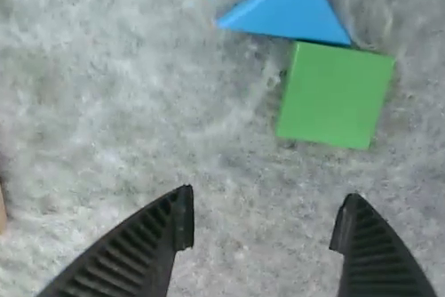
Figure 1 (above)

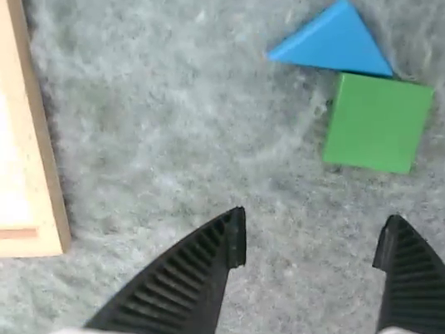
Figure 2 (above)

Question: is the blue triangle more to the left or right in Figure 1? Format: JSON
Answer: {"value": "right"}

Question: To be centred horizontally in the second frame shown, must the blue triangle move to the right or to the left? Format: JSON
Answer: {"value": "left"}

